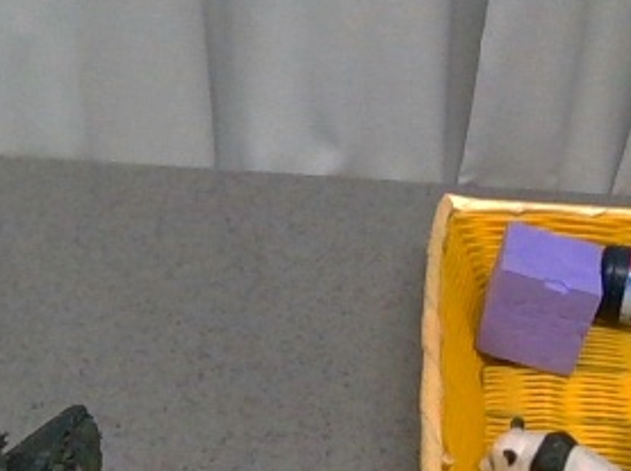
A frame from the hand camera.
Which way, up or down in the image, would the purple block near (x=543, y=294) have to slide to end up at the panda? Format: JSON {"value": "down"}
Is the width of the purple block near (x=543, y=294) small enough for fingers that open to 11 centimeters? Format: JSON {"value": true}
